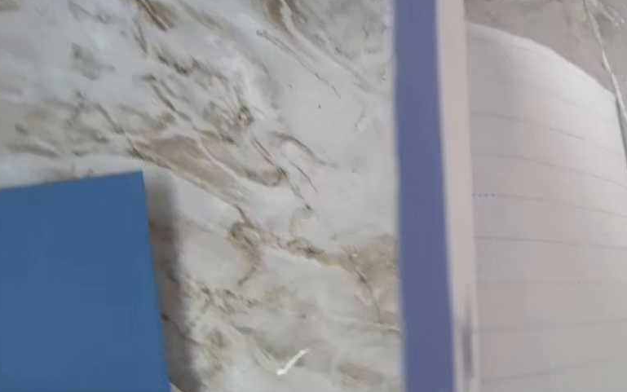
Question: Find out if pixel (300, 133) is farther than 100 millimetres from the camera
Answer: yep

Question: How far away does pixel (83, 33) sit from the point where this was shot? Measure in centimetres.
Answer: 32.6 centimetres

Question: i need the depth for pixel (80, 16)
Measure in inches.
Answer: 12.9 inches

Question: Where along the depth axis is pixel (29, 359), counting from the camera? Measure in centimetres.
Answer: 27.1 centimetres

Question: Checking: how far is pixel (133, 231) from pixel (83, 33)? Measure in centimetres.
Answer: 10.7 centimetres

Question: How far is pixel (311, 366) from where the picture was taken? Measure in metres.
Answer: 0.289 metres

